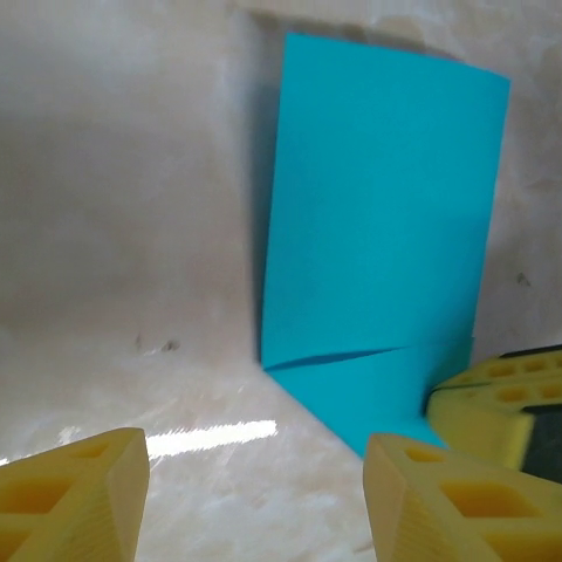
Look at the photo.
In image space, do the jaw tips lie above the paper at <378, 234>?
no
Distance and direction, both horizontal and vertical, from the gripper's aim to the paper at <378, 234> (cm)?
4.2 centimetres to the right, 1.7 centimetres up
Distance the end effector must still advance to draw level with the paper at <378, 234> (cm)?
approx. 8.4 centimetres
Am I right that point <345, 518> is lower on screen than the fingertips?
yes
